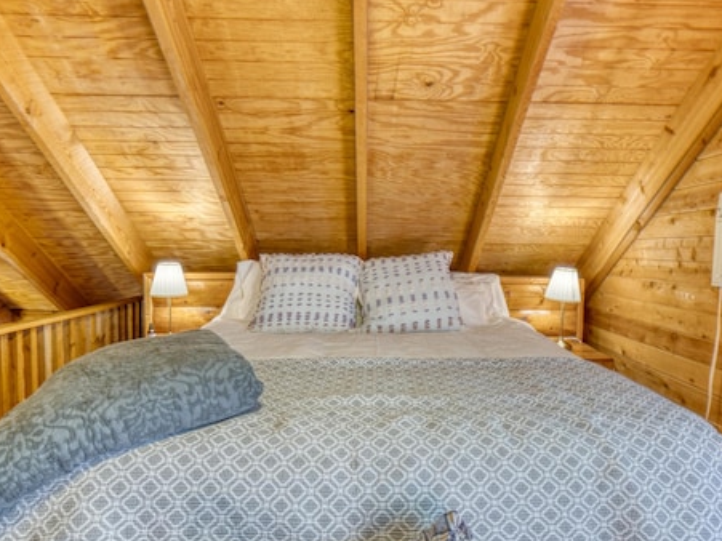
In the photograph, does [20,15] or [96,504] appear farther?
[20,15]

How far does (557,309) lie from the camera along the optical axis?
3027 millimetres

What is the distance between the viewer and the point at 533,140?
2.25m

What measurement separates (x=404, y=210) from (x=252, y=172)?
88cm

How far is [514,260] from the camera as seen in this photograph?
3063mm

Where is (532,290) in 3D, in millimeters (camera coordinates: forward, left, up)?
(3036, -1142, -133)

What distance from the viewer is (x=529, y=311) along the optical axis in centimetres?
304

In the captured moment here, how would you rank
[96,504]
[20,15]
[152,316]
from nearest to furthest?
[96,504], [20,15], [152,316]

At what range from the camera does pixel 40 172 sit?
2327 mm

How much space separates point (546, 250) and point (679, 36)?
4.70 ft

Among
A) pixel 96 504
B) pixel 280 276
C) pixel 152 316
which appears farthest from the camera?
pixel 152 316

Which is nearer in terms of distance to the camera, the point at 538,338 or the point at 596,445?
the point at 596,445

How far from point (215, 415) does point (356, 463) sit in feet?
1.16

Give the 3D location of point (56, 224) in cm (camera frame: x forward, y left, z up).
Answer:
(267, 172, 26)

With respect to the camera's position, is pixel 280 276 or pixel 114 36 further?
pixel 280 276

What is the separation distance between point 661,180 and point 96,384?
254 centimetres

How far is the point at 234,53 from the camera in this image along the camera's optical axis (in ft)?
6.34

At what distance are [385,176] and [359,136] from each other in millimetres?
394

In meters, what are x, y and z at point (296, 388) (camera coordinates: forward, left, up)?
(1.37, 0.19, -0.35)

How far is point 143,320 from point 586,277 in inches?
119

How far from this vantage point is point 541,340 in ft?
6.78

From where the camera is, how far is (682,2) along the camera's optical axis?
1718 millimetres

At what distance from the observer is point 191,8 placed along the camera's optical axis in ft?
5.84
